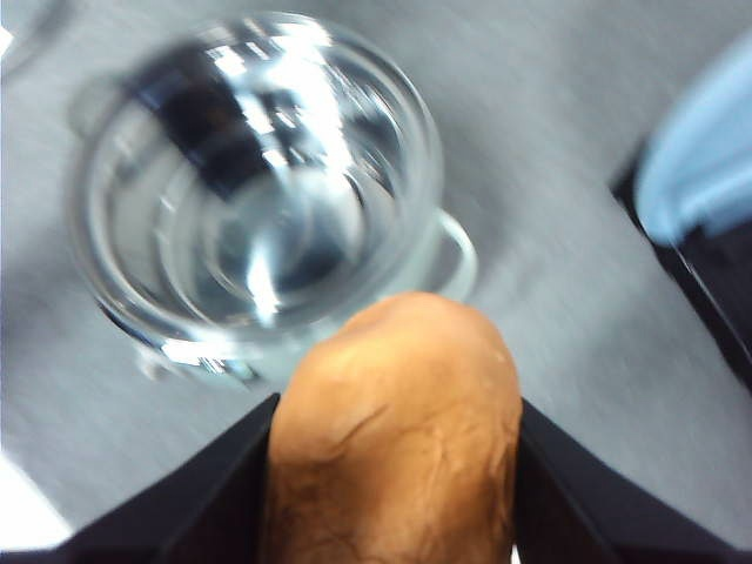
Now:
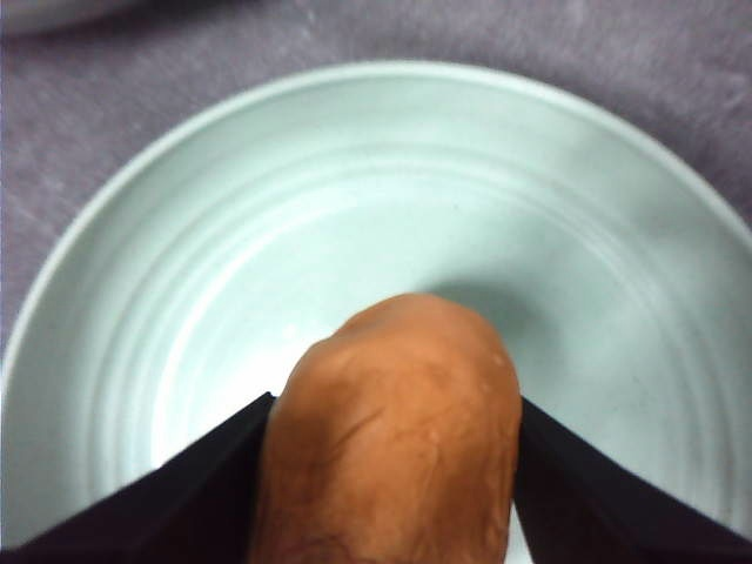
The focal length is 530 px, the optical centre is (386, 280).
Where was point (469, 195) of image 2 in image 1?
hidden
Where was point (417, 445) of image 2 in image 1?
moved
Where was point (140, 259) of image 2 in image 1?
hidden
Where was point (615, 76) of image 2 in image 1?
hidden
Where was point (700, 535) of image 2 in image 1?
on the gripper
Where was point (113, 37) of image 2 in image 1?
hidden
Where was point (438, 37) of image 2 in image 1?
hidden
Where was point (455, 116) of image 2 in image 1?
hidden
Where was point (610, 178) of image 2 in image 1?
hidden
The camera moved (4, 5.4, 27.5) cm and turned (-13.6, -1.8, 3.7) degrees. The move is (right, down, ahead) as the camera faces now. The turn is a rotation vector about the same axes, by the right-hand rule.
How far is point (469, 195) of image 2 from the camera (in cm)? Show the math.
Match in image 1: hidden, so can't triangulate
Estimated depth ~ 14.5 cm
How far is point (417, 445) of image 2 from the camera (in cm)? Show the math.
Match in image 1: it moved, so can't triangulate
Estimated depth ~ 8.3 cm
